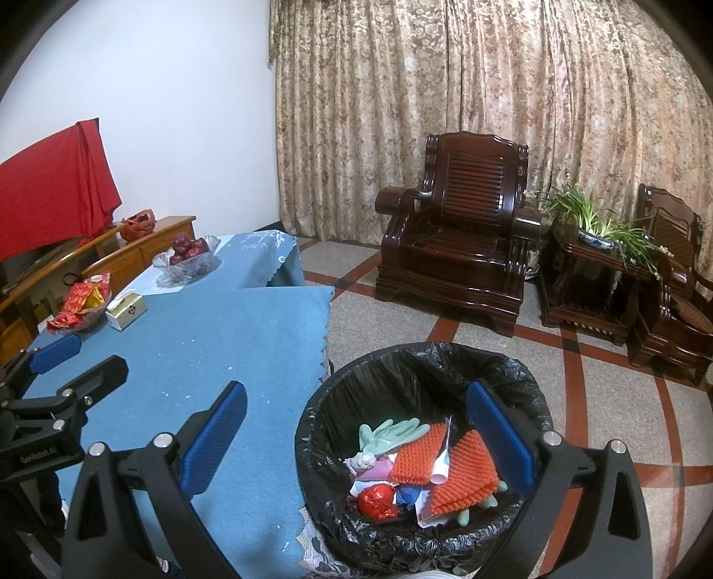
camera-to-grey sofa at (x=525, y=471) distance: not in the image
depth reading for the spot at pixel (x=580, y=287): 139cm
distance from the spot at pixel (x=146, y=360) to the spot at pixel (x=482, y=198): 189cm
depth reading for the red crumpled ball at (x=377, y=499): 31cm
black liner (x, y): (x=526, y=379)
